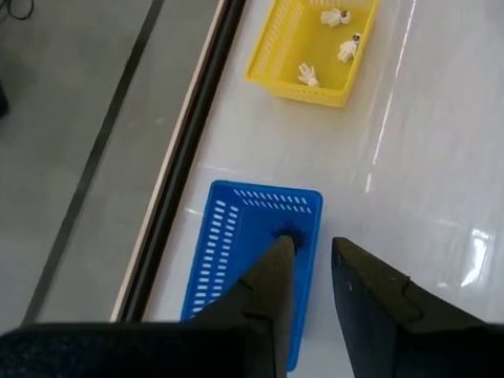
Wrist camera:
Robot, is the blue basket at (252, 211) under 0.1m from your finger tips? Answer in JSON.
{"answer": false}
